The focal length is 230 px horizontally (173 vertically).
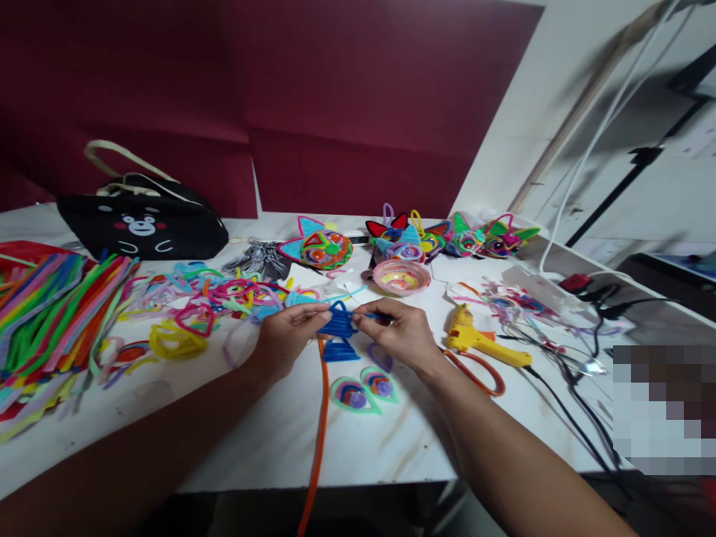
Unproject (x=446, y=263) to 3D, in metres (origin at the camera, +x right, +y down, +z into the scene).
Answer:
(0.221, -0.016, 0.586)

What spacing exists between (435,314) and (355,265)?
23.0cm

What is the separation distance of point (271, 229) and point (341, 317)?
0.456 m

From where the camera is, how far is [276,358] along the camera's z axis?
23.7 centimetres

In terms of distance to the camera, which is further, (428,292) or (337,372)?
(428,292)

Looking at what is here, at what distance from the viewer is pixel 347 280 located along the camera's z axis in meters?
0.467

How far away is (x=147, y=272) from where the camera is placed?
42.9 cm

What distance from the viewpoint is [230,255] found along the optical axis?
1.802 feet

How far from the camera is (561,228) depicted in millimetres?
734

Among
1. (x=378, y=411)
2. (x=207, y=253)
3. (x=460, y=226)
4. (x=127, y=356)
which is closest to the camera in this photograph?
(x=378, y=411)

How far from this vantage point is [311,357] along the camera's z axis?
1.054 ft

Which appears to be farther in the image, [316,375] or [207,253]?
[207,253]

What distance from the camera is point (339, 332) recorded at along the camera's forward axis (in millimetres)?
301

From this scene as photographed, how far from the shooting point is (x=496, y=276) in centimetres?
53.8

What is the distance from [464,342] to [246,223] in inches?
24.32

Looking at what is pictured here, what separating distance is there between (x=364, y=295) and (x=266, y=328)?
0.223m

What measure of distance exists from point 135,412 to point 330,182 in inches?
24.48

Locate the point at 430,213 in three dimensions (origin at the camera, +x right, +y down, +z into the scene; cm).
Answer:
(20.0, -20.1, 64.8)

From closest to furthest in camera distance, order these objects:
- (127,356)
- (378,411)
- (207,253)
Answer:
(378,411), (127,356), (207,253)

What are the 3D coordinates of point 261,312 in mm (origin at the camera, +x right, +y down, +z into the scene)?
(-153, 91, 364)

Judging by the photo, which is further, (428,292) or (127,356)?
(428,292)

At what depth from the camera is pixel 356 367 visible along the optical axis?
12.17 inches

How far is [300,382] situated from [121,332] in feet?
0.931
